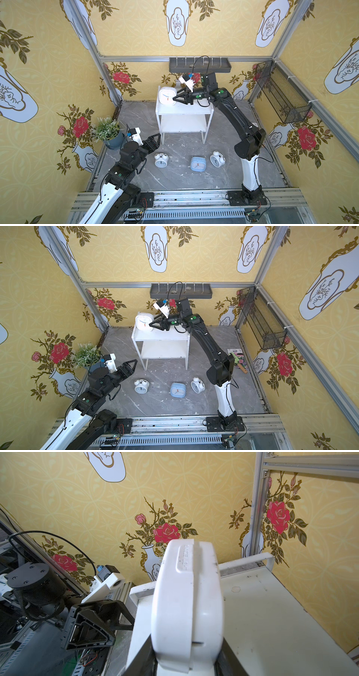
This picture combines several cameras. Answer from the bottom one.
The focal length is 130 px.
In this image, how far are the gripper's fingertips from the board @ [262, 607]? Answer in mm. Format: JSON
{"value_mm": 107}
